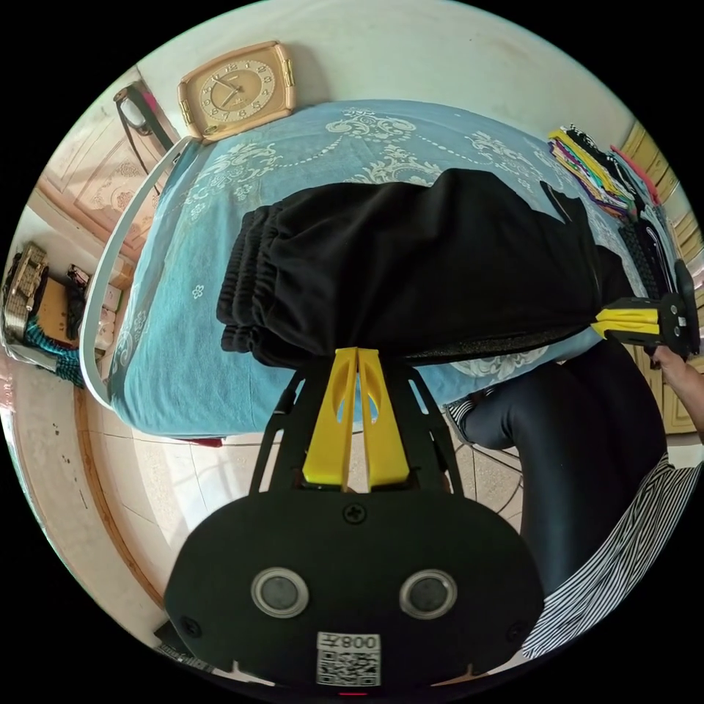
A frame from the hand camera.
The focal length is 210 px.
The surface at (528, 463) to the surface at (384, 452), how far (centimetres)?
It comes to 35 cm.
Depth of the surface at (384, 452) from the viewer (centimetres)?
The depth is 7 cm.
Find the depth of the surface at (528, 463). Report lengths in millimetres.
About 240 mm.
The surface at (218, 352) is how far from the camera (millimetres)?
245 mm.
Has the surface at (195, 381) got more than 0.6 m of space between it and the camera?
No.
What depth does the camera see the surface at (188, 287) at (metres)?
0.27 m from the camera.
